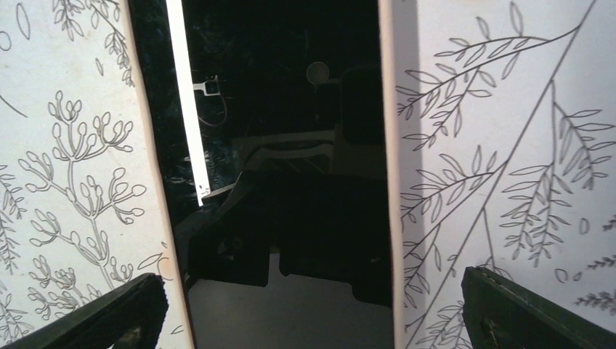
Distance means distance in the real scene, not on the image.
Next, the distance between the spot at x=584, y=41 and the spot at x=505, y=294. A rough figure will do. The distance is about 0.07 meters.
In this picture, how far from the camera is the spot at x=280, y=326? A rough figure will do. Depth: 0.12 meters.
how much deeper in the frame is the spot at x=266, y=210 than the spot at x=505, y=294
A rough figure will do. 0.03 meters, approximately.
what depth is the spot at x=584, y=41 at
A rough figure will do. About 0.08 meters from the camera.
Estimate how far from the lens the spot at x=455, y=299 is. A rough figure will do. Estimated at 0.10 meters.
